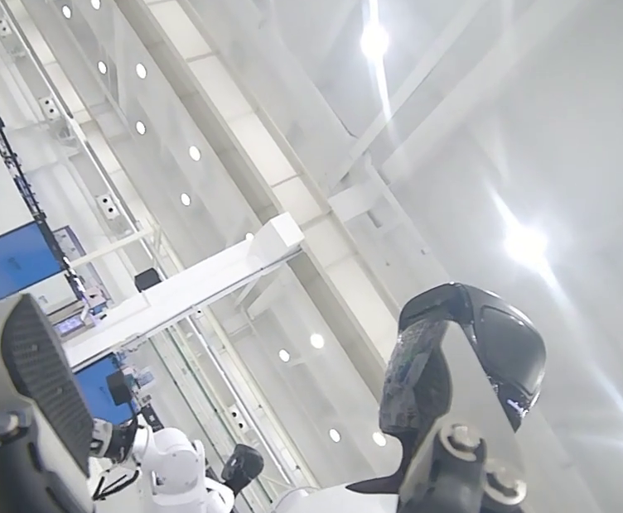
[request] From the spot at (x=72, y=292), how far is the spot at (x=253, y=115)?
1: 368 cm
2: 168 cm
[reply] 1: 368 cm
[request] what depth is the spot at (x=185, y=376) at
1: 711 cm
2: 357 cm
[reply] 1: 711 cm
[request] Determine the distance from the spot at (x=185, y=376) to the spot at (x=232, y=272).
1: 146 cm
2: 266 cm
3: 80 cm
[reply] 2: 266 cm
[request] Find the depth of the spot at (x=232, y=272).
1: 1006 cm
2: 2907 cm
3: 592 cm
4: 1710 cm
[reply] 3: 592 cm
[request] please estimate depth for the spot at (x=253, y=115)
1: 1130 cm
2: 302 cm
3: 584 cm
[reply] 3: 584 cm
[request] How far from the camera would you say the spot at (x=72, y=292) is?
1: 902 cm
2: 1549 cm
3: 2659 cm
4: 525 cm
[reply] 4: 525 cm
